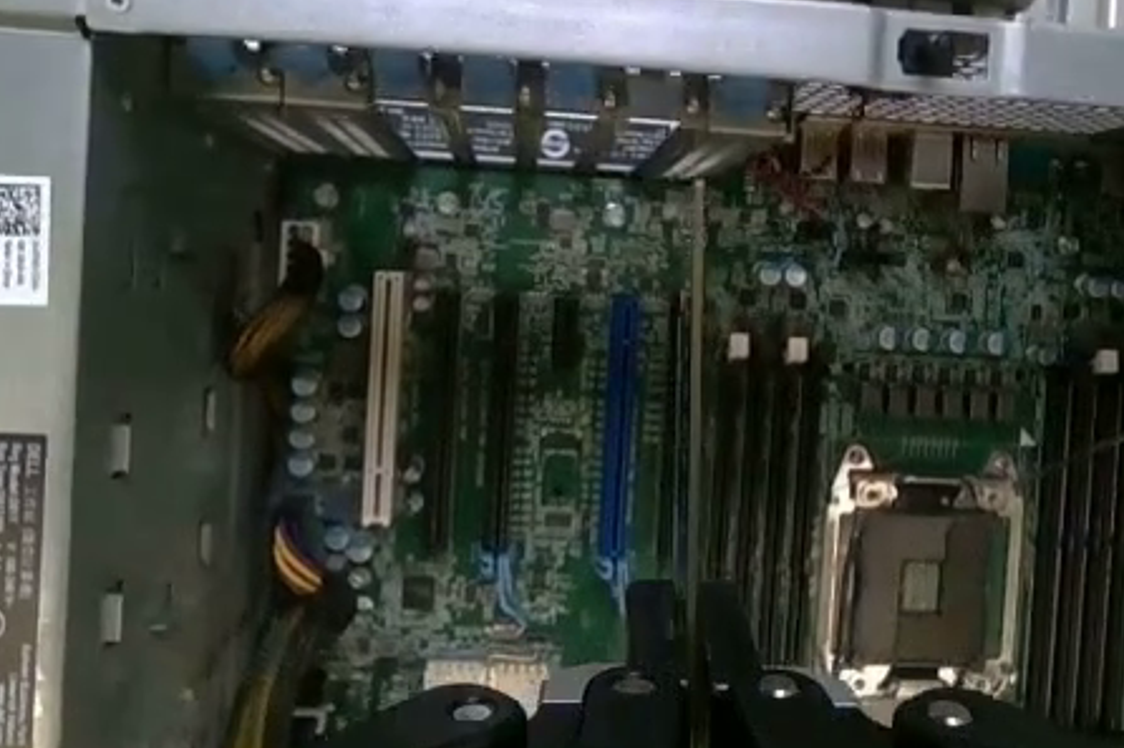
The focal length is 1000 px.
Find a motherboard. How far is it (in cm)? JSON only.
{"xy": [522, 341], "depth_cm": 35.3}
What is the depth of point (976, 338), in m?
0.367
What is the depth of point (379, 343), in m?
0.333
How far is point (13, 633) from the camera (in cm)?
19.6
